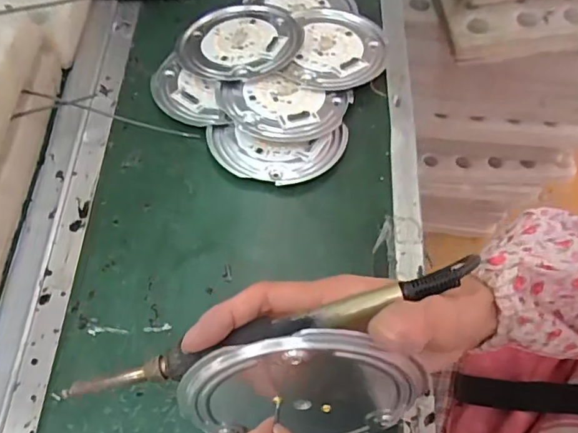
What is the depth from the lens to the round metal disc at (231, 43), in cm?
41.7
